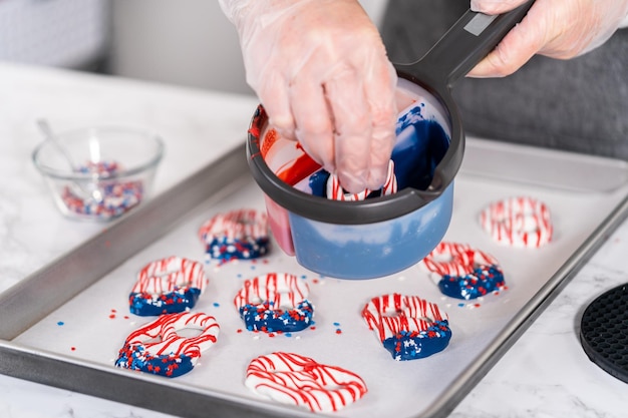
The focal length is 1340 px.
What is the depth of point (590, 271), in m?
0.975
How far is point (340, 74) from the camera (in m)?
0.815
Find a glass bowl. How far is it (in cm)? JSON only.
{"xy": [99, 169], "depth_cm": 110.7}
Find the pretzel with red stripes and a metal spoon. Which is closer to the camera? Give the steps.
Pretzel with red stripes: at (304, 382), depth ≈ 85.1 cm
Metal spoon: at (78, 186), depth ≈ 105.4 cm
Depths: 85.1 < 105.4
Answer: pretzel with red stripes
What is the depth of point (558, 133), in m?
1.167
